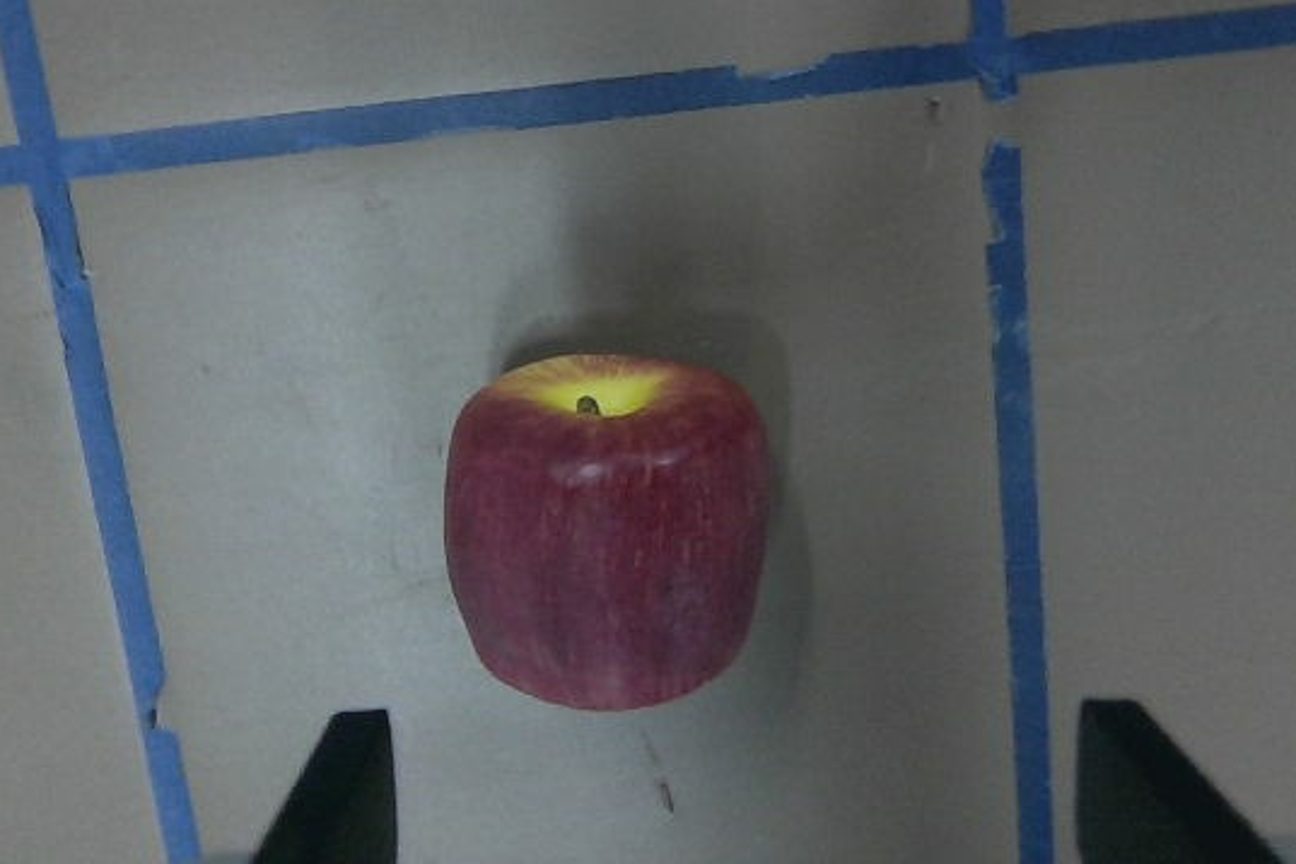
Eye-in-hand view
How wide must the gripper open to fit around the apple at (604,522)? Write numbers in words.

Seventy millimetres

